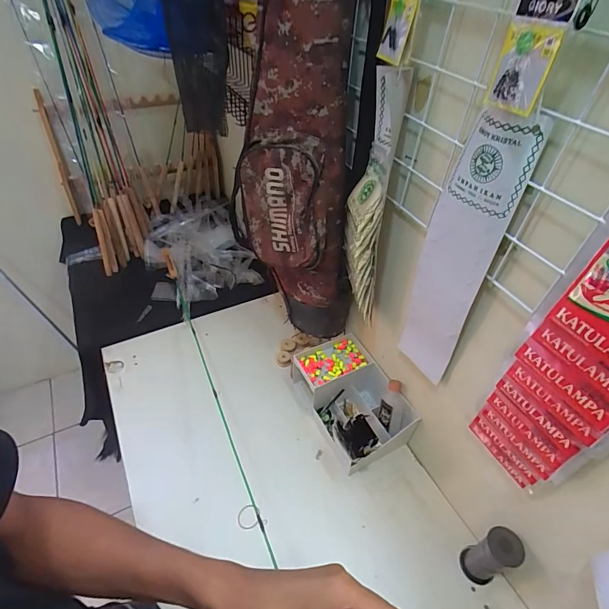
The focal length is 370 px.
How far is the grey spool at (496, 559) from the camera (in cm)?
55.9
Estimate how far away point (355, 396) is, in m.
0.697
